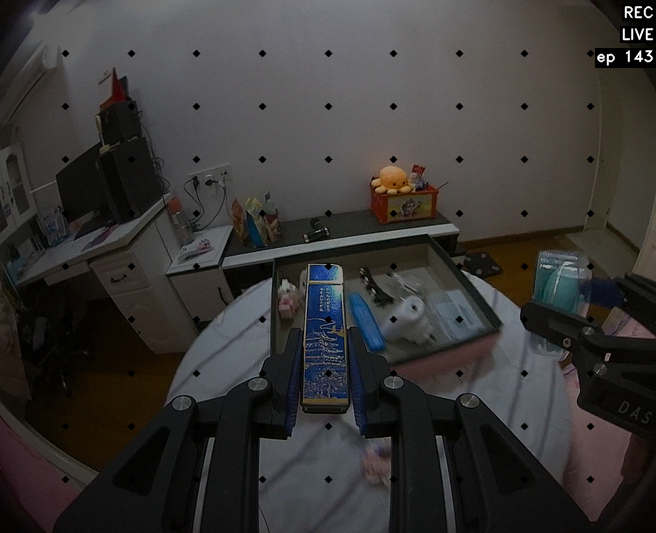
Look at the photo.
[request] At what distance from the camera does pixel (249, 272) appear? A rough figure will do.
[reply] Approx. 1151 mm
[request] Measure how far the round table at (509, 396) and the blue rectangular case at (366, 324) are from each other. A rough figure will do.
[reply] Approx. 222 mm
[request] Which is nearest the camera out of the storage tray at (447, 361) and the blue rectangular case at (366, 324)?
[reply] The storage tray
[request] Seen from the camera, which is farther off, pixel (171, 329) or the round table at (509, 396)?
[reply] Pixel (171, 329)
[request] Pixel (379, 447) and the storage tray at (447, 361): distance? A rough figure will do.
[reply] Approx. 127 mm
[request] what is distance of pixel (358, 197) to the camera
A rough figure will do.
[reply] Approx. 1377 mm
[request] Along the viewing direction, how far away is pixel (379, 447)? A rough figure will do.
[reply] Approx. 196 mm
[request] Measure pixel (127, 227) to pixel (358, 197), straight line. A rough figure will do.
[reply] Approx. 1204 mm
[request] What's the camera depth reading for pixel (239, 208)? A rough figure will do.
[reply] Approx. 1151 mm
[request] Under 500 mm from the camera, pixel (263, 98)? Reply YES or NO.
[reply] NO
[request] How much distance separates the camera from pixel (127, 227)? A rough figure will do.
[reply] Approx. 856 mm
